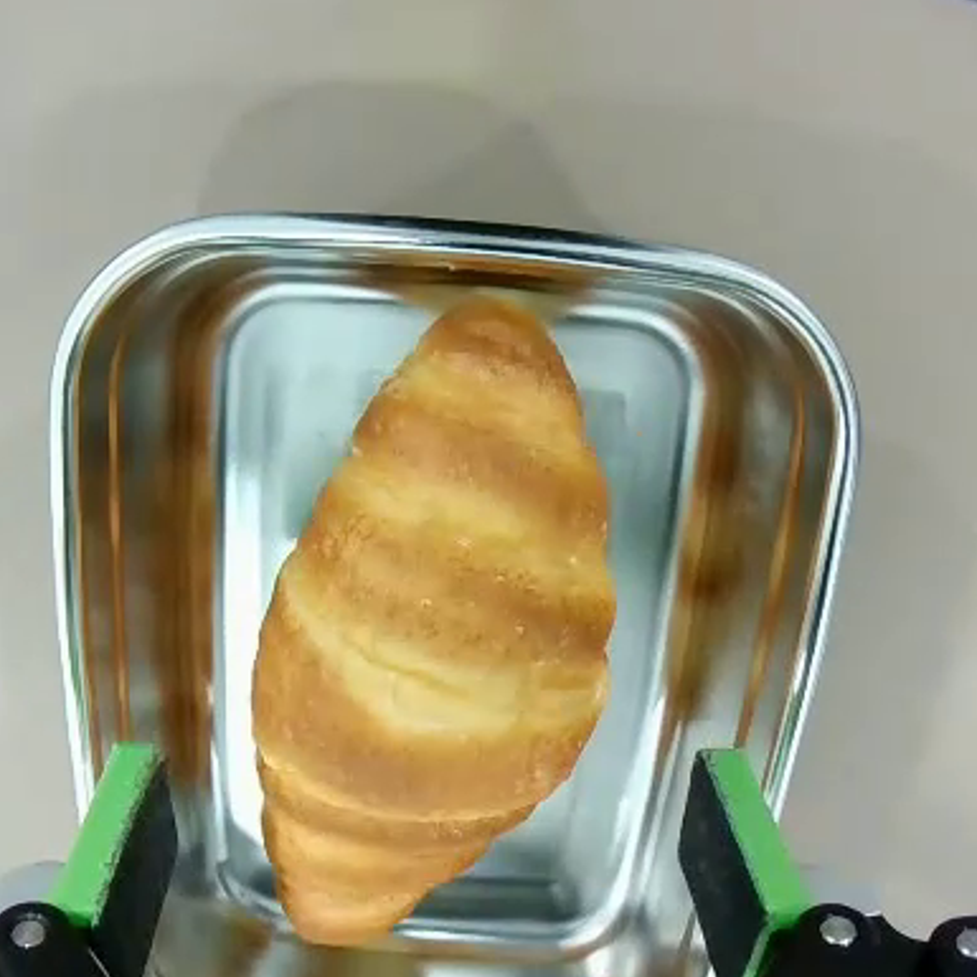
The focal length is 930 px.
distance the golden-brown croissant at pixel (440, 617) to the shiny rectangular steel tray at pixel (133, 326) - 7.2cm
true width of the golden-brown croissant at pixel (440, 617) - 6.6cm
